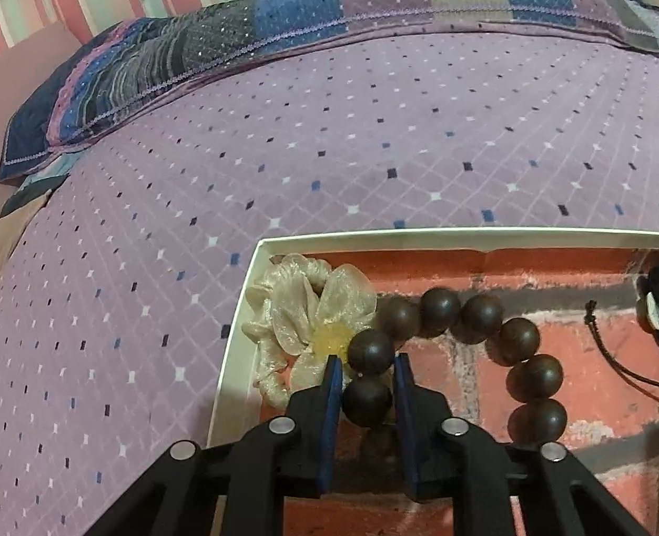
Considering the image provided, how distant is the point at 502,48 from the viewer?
0.374 m

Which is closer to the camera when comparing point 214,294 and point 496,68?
point 214,294

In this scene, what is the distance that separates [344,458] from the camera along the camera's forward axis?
12.3 cm

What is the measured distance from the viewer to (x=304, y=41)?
49.2 centimetres

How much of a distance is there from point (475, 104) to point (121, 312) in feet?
1.216

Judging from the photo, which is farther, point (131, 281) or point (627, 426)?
point (131, 281)

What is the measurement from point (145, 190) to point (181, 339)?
0.746ft

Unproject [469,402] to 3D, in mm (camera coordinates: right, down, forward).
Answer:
(60, 58, 123)

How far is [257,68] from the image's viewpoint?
0.512 metres

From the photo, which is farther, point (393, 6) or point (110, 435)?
point (393, 6)

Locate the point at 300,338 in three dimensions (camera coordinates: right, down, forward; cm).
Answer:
(-1.3, 3.0, 13.6)

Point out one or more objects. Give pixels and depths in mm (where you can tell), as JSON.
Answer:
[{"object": "white box", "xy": [471, 237], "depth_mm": 140}, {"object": "cream scrunchie", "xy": [303, 318], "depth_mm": 138}, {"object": "wooden bead bracelet", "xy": [471, 313]}]

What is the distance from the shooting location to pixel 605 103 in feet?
0.809

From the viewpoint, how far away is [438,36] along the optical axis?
443 mm

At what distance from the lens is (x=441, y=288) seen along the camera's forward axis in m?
0.142

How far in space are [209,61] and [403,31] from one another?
37.3 centimetres

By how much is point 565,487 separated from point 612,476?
0.099 meters

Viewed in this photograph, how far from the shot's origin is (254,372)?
14.2 cm
